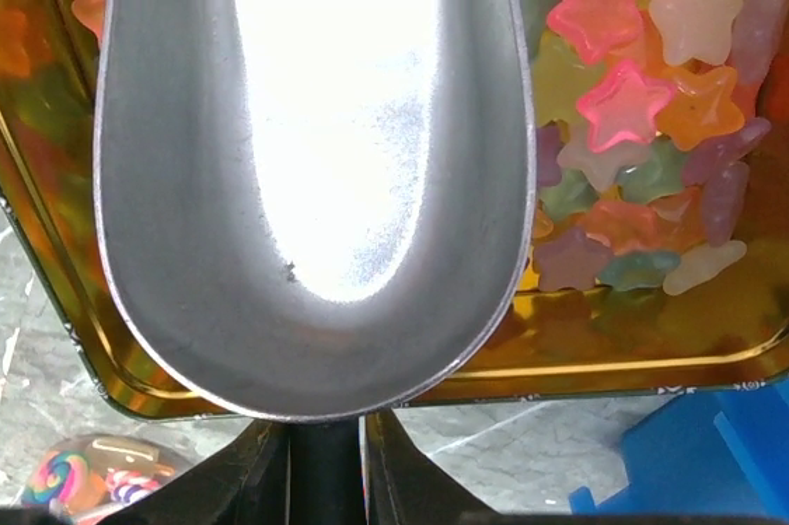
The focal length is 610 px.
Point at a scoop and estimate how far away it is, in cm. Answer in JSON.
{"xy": [316, 195], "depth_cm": 14.6}
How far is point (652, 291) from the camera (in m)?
0.17
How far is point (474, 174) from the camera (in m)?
0.13
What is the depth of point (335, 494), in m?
0.09
